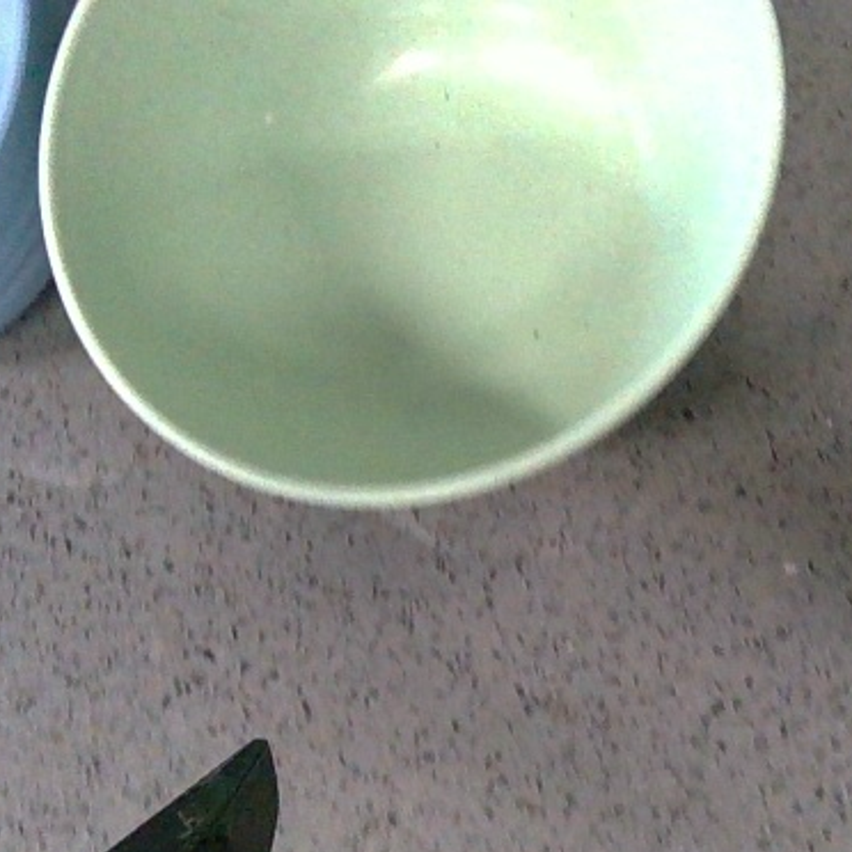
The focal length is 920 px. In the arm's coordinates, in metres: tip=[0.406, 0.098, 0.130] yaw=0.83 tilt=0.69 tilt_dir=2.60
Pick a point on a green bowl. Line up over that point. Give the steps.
Green bowl: at (408, 230)
Going straight down, the gripper lands at: (666, 735)
Offset right in the picture ≈ -0.060 m
Offset up in the picture ≈ 0.119 m
Picture right, in the arm's axes = (cos(yaw), sin(yaw)) = (cos(0.83), sin(0.83)) = (0.675, 0.738)
Picture up, in the arm's axes = (-sin(yaw), cos(yaw)) = (-0.738, 0.675)
Move = offset right * picture right + offset up * picture up = -0.060 * (0.675, 0.738) + 0.119 * (-0.738, 0.675) = (-0.128, 0.036) m
Goal = tip + move = (0.406, 0.098) + (-0.128, 0.036) = (0.278, 0.134) m
Length of the move = sqrt((-0.128)^2 + 0.036^2) = 0.133 m
Lined up already (within 0.02 m)? 0.133 >= 0.02, so no
